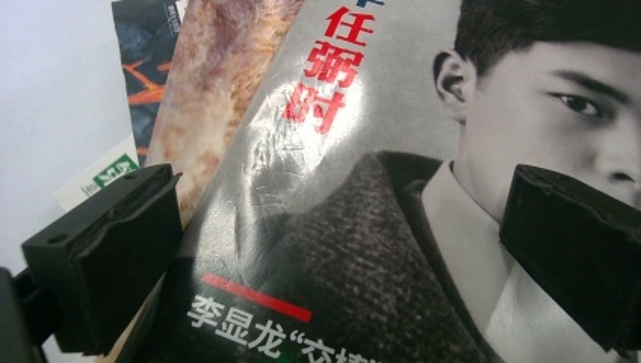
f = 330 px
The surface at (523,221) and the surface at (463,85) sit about 1.9 inches from each other.
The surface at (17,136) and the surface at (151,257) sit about 4.8 inches from each other.
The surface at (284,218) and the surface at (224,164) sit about 1.0 inches from each other.
